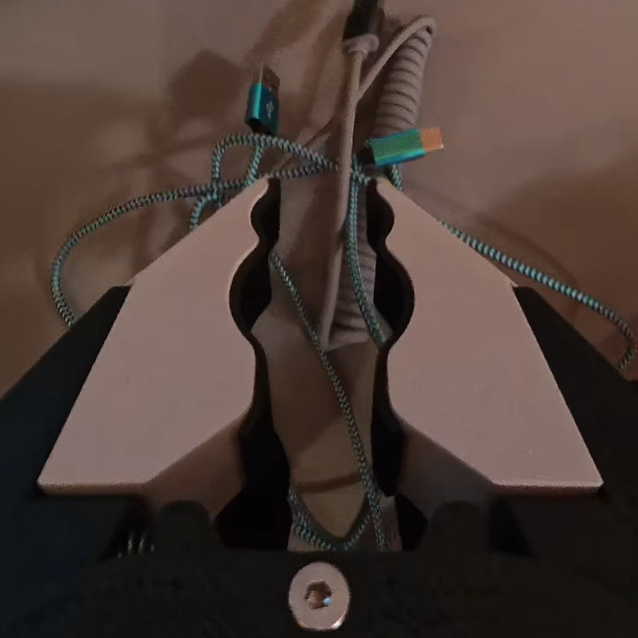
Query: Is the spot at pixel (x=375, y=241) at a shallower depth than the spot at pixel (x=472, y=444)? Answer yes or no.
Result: No.
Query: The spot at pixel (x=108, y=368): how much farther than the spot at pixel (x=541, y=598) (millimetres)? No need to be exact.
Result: Roughly 27 mm.
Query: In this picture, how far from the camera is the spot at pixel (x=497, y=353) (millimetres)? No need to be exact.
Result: 83 mm.
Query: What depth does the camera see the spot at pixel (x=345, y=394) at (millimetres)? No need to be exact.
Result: Depth: 223 mm.
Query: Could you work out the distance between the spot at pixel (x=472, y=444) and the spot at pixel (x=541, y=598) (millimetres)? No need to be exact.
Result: Looks like 20 mm.
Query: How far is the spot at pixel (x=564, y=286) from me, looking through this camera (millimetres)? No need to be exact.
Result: 215 mm, roughly.
